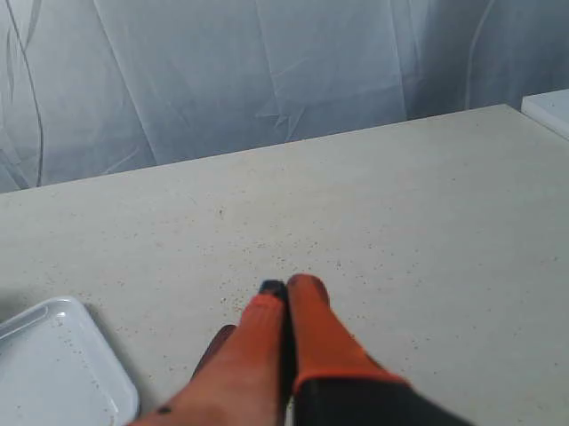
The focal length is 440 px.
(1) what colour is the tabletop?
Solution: beige
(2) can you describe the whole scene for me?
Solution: a mostly empty beige tabletop stretches out in front of a wrinkled grey-blue sheet. there's a shallow white tray at the lower left and part of another white object at the right edge. a blurry red-orange and black gripper pokes in from the bottom, with something dark just behind it.
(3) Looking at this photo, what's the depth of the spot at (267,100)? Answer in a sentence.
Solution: The estimated depth of the spot at (267,100) from the camera is 76.2 cm.
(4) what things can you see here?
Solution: a table, white trays or boxes at the edges, a hanging sheet, a gripper
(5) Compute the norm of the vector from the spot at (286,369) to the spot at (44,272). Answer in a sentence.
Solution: The actual distance between the spot at (286,369) and the spot at (44,272) is close to 47.4 cm.
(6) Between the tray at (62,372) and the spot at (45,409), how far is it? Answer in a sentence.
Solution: The straight-line distance between the spot at (45,409) and the tray at (62,372) is 3.3 cm.
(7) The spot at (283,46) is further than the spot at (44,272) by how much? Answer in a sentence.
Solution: Behind the spot at (44,272), at a greater camera distance, sits the spot at (283,46), by 22.0 cm.
